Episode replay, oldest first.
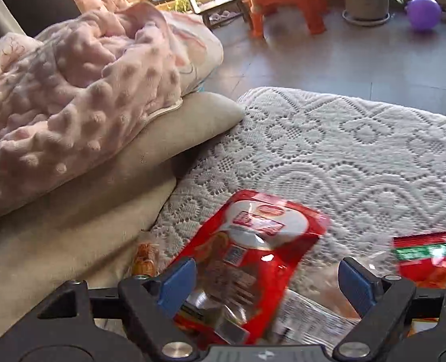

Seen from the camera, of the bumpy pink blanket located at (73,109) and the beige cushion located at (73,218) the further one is the beige cushion.
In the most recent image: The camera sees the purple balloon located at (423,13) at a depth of 109.1 cm.
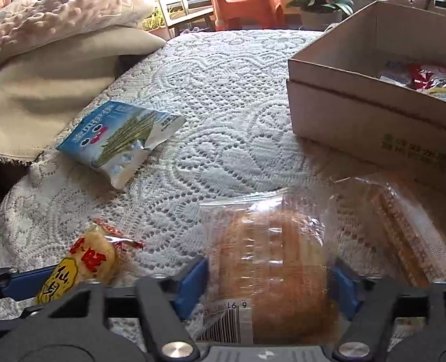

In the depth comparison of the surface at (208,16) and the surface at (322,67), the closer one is the surface at (322,67).
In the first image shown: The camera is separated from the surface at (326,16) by 152.7 cm.
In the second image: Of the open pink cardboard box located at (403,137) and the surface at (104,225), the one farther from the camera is the surface at (104,225).
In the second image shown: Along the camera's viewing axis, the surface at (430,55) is 25.8 cm out.
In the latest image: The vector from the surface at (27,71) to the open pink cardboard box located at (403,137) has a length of 40.9 cm.
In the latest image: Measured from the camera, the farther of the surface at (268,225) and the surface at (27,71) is the surface at (27,71).
